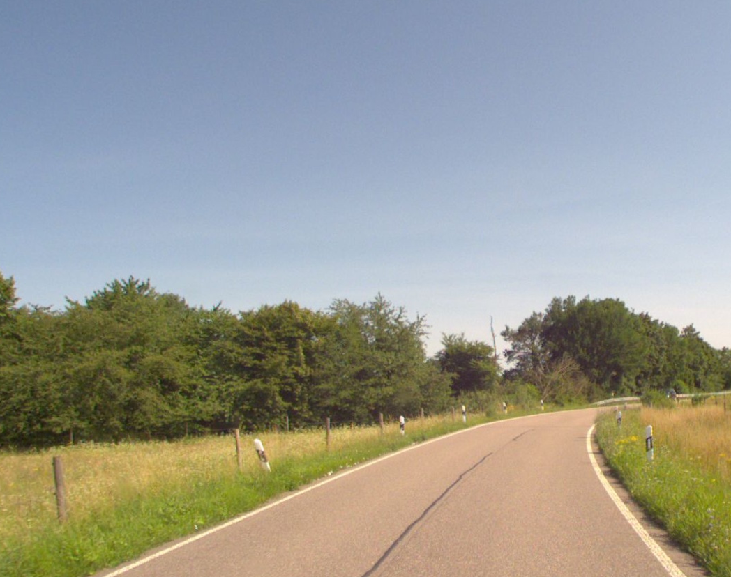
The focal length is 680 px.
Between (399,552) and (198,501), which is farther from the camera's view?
(198,501)

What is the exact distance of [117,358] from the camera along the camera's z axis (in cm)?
4345

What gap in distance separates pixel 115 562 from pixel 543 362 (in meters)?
71.1

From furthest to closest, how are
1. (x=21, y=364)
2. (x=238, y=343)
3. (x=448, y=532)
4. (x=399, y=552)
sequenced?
(x=238, y=343)
(x=21, y=364)
(x=448, y=532)
(x=399, y=552)

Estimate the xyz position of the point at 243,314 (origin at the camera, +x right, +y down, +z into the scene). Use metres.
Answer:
(-9.04, 2.17, 55.00)

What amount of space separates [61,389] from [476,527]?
132 feet

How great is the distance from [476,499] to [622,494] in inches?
92.0

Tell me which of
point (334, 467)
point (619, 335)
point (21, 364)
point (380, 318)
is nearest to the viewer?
point (334, 467)

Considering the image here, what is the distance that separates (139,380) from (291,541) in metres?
38.9

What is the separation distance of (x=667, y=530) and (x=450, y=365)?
188 feet

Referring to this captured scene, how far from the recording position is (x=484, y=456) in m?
16.8

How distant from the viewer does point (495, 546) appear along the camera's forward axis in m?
6.47

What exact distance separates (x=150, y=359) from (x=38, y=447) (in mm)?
8319

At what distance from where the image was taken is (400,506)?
9.50 metres

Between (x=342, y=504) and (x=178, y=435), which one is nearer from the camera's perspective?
(x=342, y=504)

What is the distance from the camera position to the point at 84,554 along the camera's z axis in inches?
279

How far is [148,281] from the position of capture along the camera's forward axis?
5245cm

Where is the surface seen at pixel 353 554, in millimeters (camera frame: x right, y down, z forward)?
(-116, 2621, 6619)

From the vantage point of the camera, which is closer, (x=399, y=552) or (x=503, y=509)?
(x=399, y=552)

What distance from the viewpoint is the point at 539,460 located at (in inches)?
602

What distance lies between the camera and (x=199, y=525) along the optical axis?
926 cm

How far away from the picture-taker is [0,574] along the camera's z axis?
20.5 feet

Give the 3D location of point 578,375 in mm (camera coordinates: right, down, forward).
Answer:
(23604, 9231, 71602)
